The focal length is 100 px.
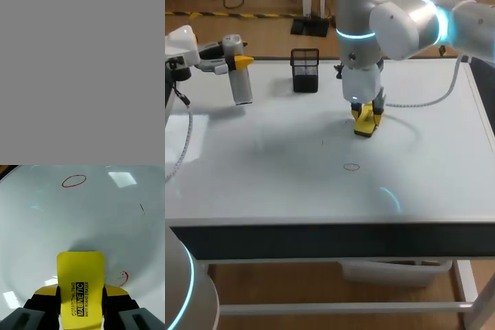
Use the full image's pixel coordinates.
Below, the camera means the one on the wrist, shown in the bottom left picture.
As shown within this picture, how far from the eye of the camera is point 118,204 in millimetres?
124

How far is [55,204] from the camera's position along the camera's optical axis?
13.4 centimetres

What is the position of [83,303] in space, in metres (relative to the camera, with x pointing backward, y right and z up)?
(-0.089, 0.001, -0.056)

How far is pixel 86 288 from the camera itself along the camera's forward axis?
90 millimetres

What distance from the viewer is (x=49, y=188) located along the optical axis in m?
0.137

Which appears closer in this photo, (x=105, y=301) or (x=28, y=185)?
(x=105, y=301)

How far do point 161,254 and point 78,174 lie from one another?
0.178 metres

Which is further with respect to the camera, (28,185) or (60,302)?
(28,185)

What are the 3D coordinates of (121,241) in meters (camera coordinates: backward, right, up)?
(-0.122, 0.049, 0.008)

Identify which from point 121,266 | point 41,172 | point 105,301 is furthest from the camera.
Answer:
point 41,172

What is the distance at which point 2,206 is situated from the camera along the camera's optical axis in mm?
150

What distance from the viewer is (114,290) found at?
0.083 m

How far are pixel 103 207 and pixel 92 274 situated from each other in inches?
3.45

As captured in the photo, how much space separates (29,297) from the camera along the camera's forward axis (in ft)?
0.442

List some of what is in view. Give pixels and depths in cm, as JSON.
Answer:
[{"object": "flat yellow rectangular plastic eraser", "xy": [79, 288], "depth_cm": 9.0}]

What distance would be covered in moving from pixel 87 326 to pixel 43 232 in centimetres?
13.4

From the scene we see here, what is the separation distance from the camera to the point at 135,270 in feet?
0.388

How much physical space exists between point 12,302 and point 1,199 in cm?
22.3
